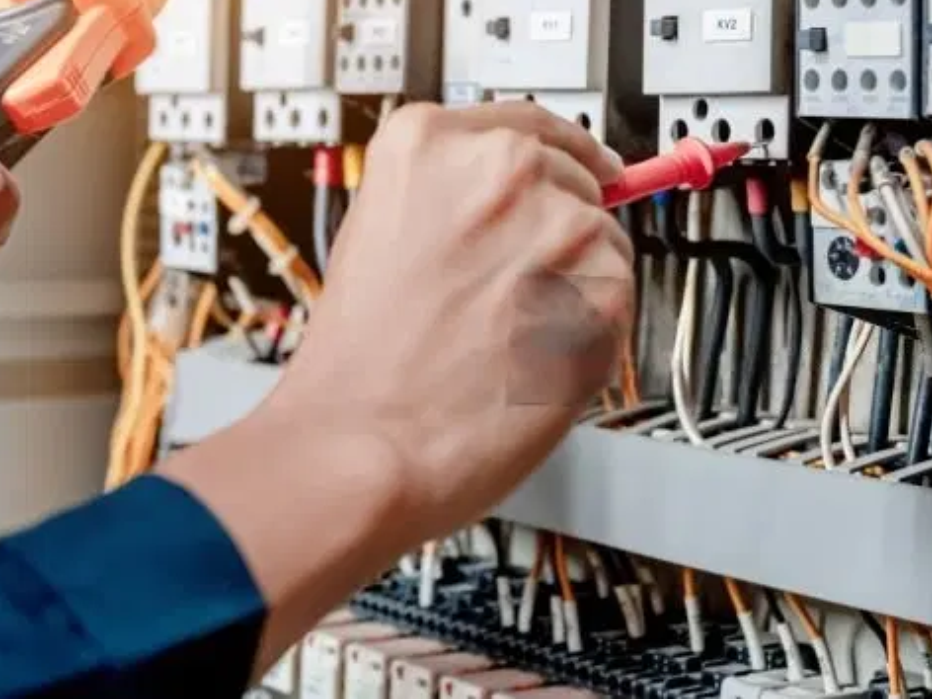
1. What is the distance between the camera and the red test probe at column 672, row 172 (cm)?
109.4
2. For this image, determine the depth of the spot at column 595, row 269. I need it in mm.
972
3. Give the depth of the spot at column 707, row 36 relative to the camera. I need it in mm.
1318
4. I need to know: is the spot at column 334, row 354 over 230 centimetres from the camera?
no
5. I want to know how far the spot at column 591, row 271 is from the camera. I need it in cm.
97.1
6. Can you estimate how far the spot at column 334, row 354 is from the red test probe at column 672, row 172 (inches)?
8.2
